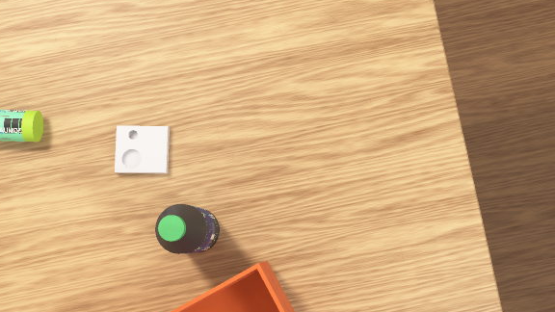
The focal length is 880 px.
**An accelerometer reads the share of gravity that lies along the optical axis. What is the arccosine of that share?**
7 deg

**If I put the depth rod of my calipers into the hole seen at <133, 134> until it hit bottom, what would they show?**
1 cm

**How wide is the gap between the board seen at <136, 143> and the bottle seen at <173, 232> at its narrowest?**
6 cm

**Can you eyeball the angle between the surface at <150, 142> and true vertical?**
90 deg

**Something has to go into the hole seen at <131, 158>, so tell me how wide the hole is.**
3 cm

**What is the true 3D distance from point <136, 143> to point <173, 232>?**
23 cm

